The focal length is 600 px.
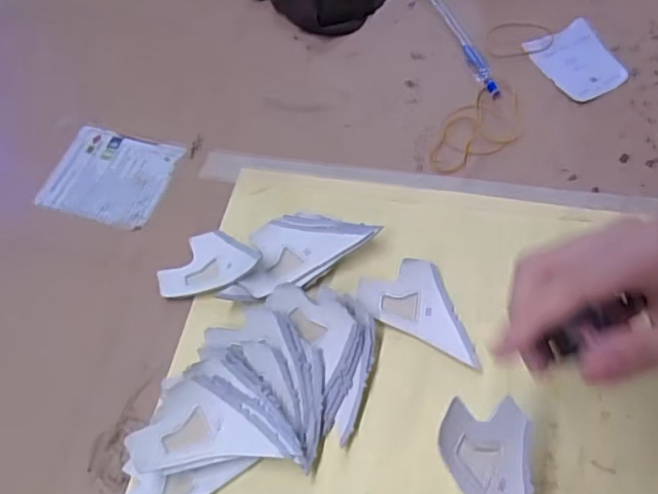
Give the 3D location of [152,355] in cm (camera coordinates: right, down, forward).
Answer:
(-10.9, 6.8, 39.2)

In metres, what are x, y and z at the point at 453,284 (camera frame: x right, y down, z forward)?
(0.081, 0.024, 0.384)

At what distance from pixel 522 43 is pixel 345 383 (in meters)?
0.299

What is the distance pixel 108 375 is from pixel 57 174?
0.545 ft

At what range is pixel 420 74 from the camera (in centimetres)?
46.7

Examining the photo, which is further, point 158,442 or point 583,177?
point 583,177

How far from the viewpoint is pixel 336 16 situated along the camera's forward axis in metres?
0.491

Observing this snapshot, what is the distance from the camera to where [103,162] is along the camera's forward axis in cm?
46.8

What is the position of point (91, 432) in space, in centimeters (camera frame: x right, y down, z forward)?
(-13.8, 10.9, 37.2)

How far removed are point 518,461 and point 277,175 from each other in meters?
0.260

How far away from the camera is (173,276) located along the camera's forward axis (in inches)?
16.03

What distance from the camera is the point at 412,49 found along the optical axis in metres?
0.477

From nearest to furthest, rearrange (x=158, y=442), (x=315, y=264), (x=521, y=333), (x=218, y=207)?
(x=521, y=333) → (x=158, y=442) → (x=315, y=264) → (x=218, y=207)

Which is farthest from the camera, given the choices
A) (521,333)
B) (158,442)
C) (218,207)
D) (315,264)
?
(218,207)

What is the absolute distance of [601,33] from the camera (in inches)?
17.93

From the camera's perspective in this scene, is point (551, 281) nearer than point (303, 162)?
Yes

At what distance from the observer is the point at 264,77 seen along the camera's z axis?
488mm

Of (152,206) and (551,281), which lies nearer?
(551,281)

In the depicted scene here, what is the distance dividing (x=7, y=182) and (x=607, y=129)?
1.443ft

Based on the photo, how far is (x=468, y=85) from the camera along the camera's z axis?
45.3 centimetres

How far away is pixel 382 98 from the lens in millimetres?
462

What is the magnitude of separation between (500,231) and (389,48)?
0.185 metres

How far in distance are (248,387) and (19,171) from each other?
0.859 ft
